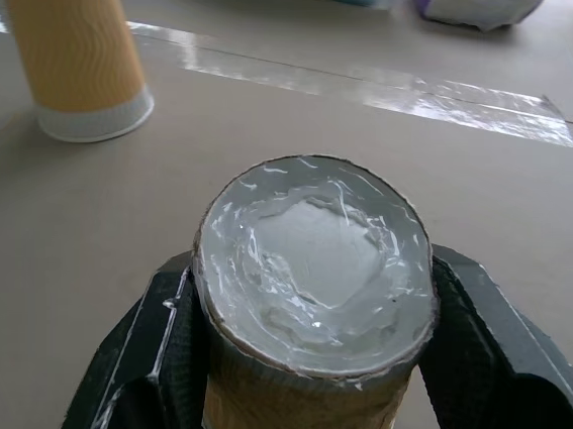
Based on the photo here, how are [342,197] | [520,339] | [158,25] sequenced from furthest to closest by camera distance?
[158,25]
[342,197]
[520,339]

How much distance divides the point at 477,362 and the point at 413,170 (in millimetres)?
175

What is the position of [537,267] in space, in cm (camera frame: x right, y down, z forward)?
(11.3, 2.4, 18.4)

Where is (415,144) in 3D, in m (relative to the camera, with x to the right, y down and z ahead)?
(0.079, -0.042, 0.246)

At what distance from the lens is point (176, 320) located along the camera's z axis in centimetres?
6.8

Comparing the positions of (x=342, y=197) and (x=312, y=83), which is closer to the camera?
(x=342, y=197)

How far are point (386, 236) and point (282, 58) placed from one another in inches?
10.30

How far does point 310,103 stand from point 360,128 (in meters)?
0.04

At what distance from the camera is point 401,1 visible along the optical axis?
0.41m

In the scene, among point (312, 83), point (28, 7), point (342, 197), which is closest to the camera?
point (342, 197)

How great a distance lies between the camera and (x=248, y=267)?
0.08 meters

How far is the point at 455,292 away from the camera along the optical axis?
0.247 feet

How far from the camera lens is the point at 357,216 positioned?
0.294 ft

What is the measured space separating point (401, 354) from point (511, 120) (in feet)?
0.83

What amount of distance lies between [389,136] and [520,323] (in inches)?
7.77

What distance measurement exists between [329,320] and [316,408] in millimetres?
16

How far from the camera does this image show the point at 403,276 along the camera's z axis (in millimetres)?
81

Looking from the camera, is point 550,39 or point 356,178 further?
point 550,39

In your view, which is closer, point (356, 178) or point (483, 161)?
point (356, 178)

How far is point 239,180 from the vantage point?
0.09 metres

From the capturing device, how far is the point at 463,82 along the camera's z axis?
0.989 feet

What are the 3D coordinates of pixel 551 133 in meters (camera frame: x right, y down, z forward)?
(0.170, -0.052, 0.261)

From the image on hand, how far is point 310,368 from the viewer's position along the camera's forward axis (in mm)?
67
